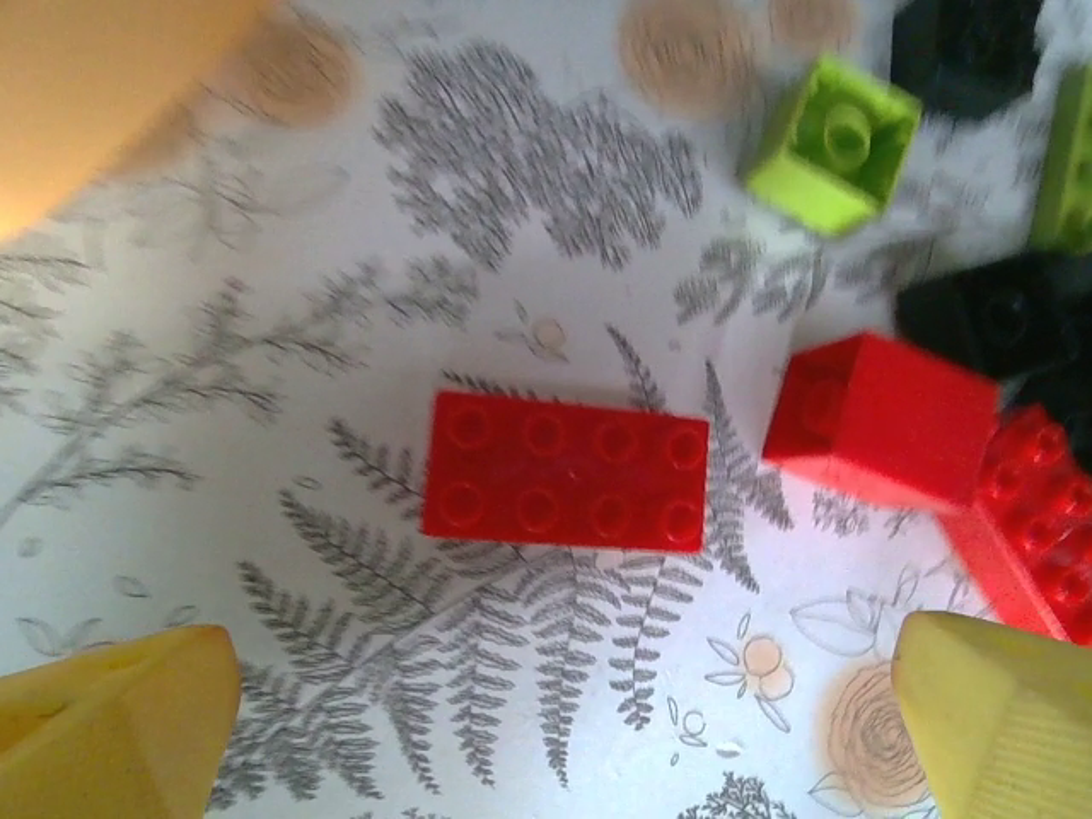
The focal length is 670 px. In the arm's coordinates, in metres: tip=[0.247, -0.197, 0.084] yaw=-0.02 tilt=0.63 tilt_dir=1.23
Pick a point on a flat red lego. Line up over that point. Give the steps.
Flat red lego: pixel (567, 471)
Going straight down, the gripper lands at: (499, 593)
Error right in the picture ≈ 0.012 m
Error up in the picture ≈ 0.027 m
Picture right, in the arm's axes = (cos(yaw), sin(yaw)) = (cos(-0.02), sin(-0.02)) = (1.000, -0.020)
Picture up, in the arm's axes = (-sin(yaw), cos(yaw)) = (0.020, 1.000)
Move = error right * picture right + error up * picture up = 0.012 * (1.000, -0.020) + 0.027 * (0.020, 1.000) = (0.013, 0.027) m
Target = tip + move = (0.247, -0.197) + (0.013, 0.027) = (0.260, -0.170) m
Distance to move = sqrt(0.013^2 + 0.027^2) = 0.030 m
Lined up before the move (within 0.02 m)? 0.030 >= 0.02, so no
